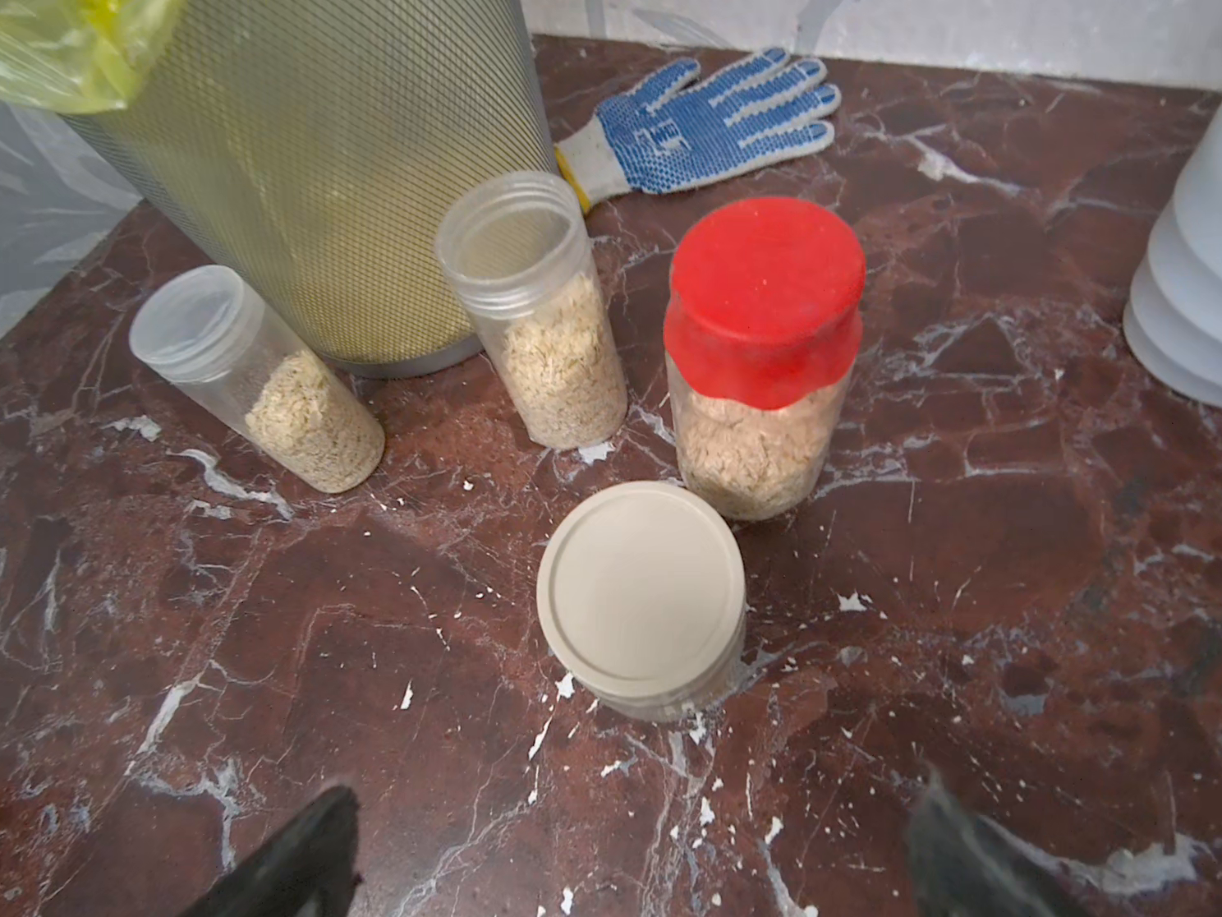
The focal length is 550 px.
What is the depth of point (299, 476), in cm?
33.2
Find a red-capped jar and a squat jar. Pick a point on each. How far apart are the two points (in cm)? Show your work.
Red-capped jar: at (764, 340), depth ≈ 17.7 cm
Squat jar: at (640, 598), depth ≈ 20.2 cm
Gap in the image plane ≈ 9.0 cm
Depth gap = 20.2 − 17.7 = 2.5 cm
Total distance = √(gap in the image plane² + depth gap²) = √(9.0² + 2.5²) = 9.3 cm
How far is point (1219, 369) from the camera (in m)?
0.253
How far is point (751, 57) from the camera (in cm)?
45.0
